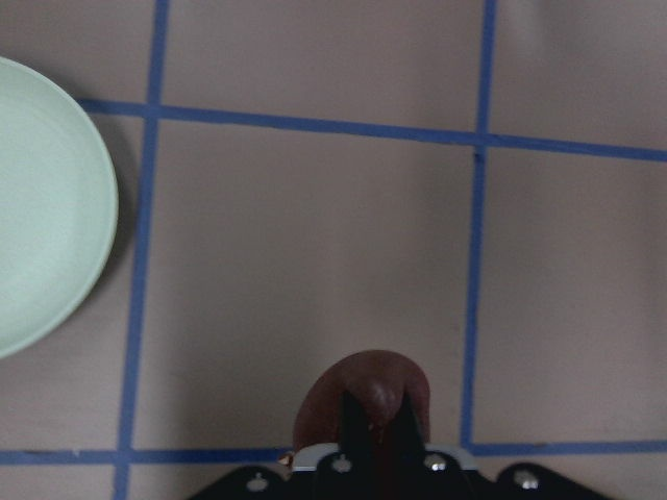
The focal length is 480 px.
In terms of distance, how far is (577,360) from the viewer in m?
0.389

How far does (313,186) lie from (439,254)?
0.110 m

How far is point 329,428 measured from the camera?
5.78 inches

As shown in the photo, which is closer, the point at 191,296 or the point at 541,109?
the point at 191,296

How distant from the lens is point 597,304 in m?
0.393

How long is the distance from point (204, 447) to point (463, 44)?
360mm

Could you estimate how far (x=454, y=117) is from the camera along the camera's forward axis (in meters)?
0.378

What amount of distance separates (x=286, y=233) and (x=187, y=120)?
107 millimetres

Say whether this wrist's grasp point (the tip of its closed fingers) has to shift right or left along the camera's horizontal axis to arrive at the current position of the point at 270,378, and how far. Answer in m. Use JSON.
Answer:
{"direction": "left", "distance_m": 0.060}

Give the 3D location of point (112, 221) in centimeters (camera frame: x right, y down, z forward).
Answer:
(-14.8, -1.8, 31.6)

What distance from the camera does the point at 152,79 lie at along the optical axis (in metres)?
0.340

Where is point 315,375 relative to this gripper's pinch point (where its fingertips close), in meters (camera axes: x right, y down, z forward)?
(-0.028, 0.034, 0.191)

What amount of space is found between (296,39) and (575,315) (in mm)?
308

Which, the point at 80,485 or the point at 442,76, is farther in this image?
the point at 442,76

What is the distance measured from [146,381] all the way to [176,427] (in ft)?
0.125

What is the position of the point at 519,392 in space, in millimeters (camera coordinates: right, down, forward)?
(143, 113, 379)

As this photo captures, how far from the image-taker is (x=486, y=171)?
1.249ft

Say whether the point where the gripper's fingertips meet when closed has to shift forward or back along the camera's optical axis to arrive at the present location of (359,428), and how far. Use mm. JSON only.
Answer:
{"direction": "back", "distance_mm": 26}

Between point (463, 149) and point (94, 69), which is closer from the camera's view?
point (94, 69)

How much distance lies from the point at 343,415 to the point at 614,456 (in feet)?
1.170

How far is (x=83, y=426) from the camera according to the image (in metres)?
0.324

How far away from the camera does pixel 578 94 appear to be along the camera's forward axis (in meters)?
0.397

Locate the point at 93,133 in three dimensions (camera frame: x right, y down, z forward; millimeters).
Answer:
(-160, -75, 314)

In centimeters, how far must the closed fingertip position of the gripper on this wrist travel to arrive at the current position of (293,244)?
20.7

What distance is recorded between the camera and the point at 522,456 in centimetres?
37.6
